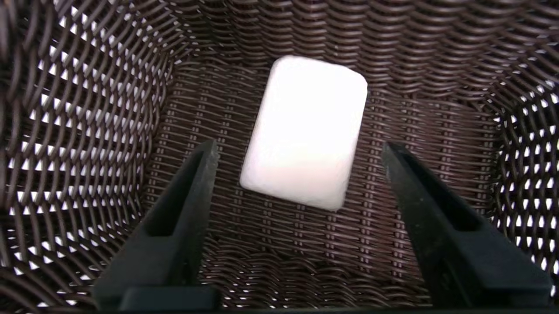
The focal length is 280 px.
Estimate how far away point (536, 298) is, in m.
0.061
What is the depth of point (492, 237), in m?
0.073
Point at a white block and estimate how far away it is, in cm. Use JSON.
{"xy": [305, 131], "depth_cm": 17.7}
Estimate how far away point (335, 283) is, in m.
0.179
